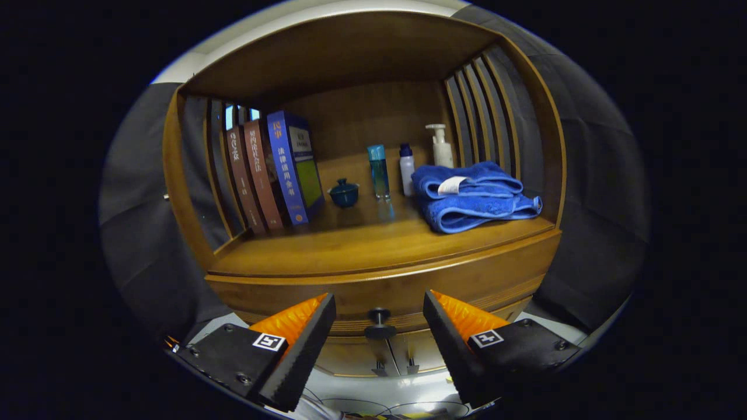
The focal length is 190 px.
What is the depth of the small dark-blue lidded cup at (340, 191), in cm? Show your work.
Real size ≈ 6.8 cm
Edges: (331, 187), (357, 200)
Size in the image = sqrt((357 - 331)^2 + (200 - 187)^2) = 29 px
Distance = focal length * real size / size in the image = 190 * 6.8 / 29 = 44.6 cm
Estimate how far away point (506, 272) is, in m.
0.185
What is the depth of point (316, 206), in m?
0.457
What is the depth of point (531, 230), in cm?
18.9
